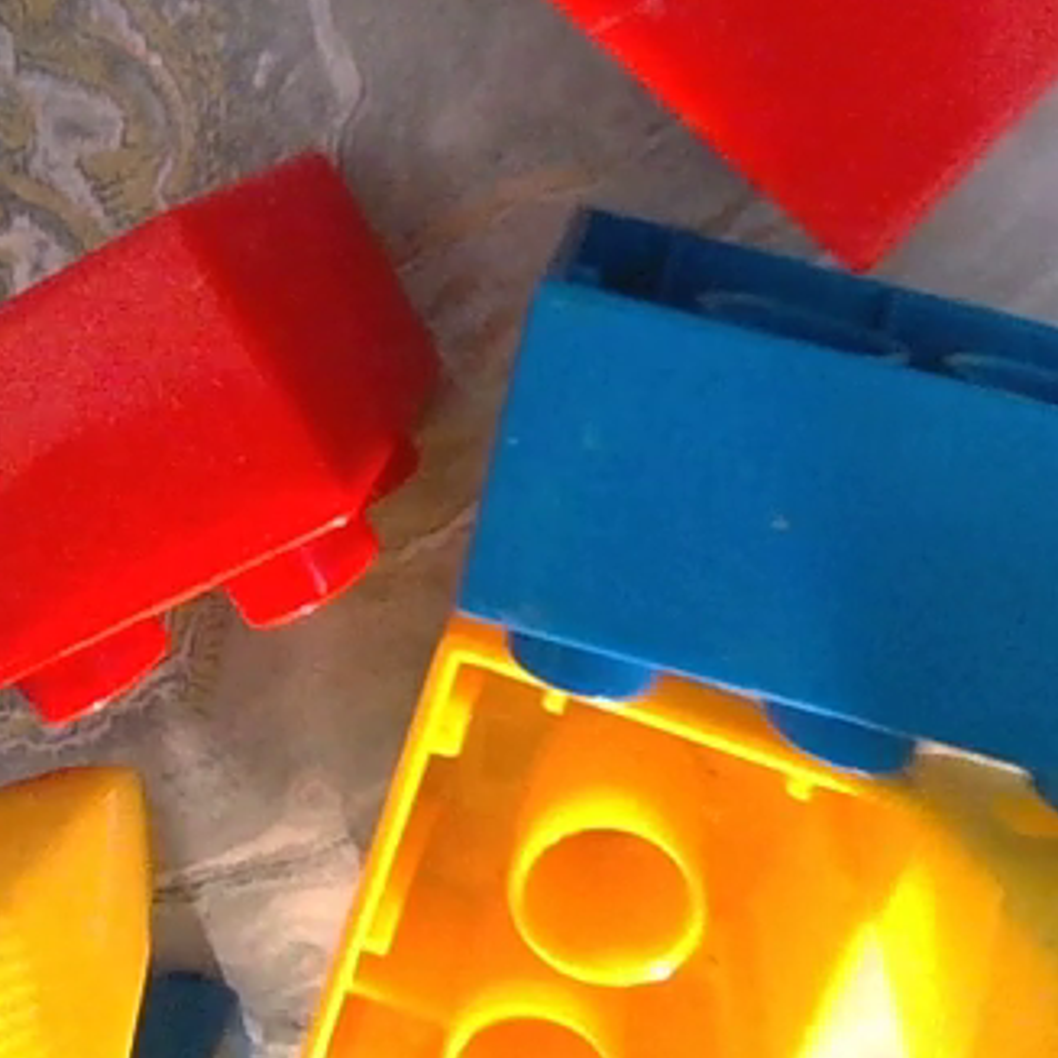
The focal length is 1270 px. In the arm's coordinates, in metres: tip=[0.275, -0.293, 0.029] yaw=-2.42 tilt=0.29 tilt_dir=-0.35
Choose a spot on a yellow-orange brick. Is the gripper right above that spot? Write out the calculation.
Yellow-orange brick: at (632, 936)
Going straight down, the gripper lands at: (502, 832)
Gap right in the image ≈ 0.010 m
Gap up in the image ≈ -0.002 m
Image right, in the arm's axes = (cos(yaw), sin(yaw)) = (cos(-2.42), sin(-2.42)) = (-0.751, -0.661)
Image up, in the arm's axes = (-sin(yaw), cos(yaw)) = (0.661, -0.751)
Move = gap right × image right + gap up × image up = 0.010 × (-0.751, -0.661) + (-0.002) × (0.661, -0.751) = (-0.009, -0.005) m
New position = tip + move = (0.275, -0.293) + (-0.009, -0.005) = (0.266, -0.298) m
Distance to move = √((-0.009)² + (-0.005)²) = 0.010 m
Lined up (within 0.02 m)? 0.010 < 0.02, so yes
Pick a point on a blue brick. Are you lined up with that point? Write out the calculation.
Blue brick: at (923, 532)
Going straight down, the gripper lands at: (502, 832)
Gap right in the image ≈ 0.024 m
Gap up in the image ≈ 0.032 m
Image right, in the arm's axes = (cos(yaw), sin(yaw)) = (cos(-2.42), sin(-2.42)) = (-0.751, -0.661)
Image up, in the arm's axes = (-sin(yaw), cos(yaw)) = (0.661, -0.751)
Move = gap right × image right + gap up × image up = 0.024 × (-0.751, -0.661) + 0.032 × (0.661, -0.751) = (0.003, -0.040) m
New position = tip + move = (0.275, -0.293) + (0.003, -0.040) = (0.278, -0.333) m
Distance to move = √(0.003² + (-0.040)²) = 0.040 m
Lined up (within 0.02 m)? 0.040 ≥ 0.02, so no
